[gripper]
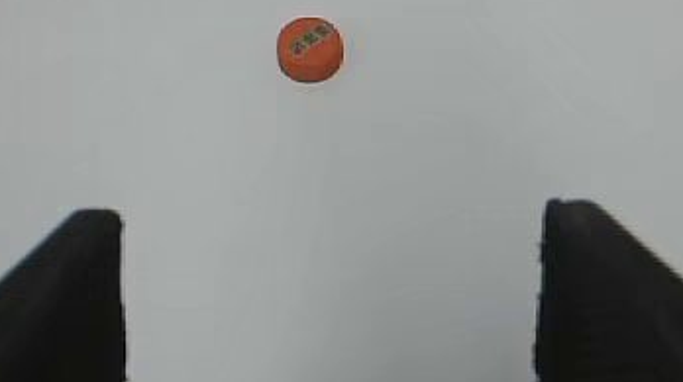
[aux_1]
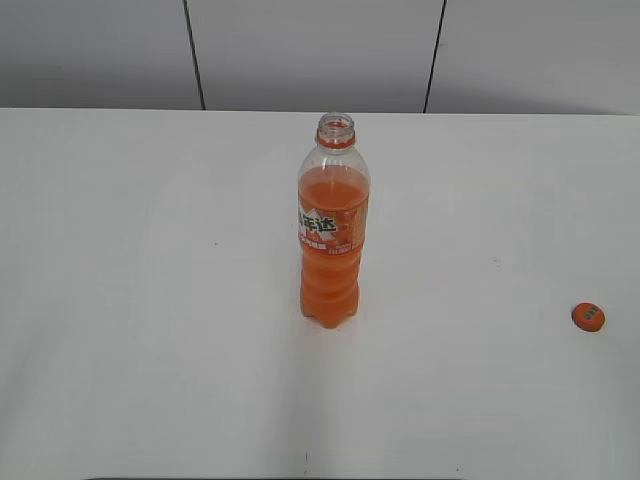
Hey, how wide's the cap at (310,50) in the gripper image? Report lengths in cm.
2.8 centimeters

